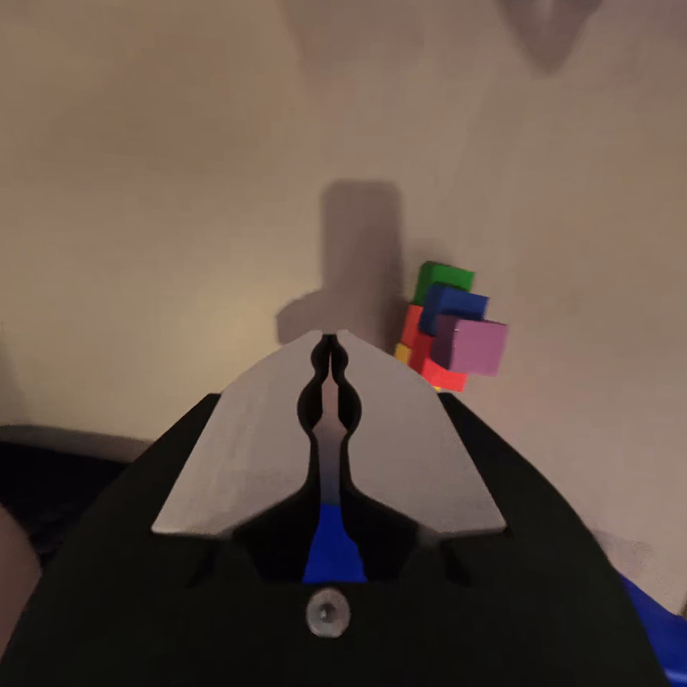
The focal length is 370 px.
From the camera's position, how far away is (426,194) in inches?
9.09

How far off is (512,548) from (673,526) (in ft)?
1.137

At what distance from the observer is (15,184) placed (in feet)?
0.668

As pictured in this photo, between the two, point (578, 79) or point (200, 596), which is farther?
point (578, 79)

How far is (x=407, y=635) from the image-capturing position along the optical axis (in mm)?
47

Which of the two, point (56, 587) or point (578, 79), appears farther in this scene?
point (578, 79)

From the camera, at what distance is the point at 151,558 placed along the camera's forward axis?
5.9 centimetres

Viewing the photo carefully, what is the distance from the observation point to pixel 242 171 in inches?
8.53

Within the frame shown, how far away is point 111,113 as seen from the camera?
0.669ft

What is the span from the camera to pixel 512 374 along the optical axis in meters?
0.257

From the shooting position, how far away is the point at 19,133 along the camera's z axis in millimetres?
200

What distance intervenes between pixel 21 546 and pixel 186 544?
0.235m

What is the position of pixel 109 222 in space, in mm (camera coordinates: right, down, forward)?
(-135, -69, 213)

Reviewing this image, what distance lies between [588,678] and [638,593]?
30.1cm

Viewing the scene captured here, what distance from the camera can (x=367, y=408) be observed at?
91 mm

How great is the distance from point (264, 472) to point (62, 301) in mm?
214

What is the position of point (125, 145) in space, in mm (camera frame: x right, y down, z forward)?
(-122, -110, 207)

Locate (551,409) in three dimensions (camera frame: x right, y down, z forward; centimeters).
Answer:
(14.8, 4.8, 26.5)

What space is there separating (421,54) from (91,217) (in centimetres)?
21.0

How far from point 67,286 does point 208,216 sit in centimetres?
9.3
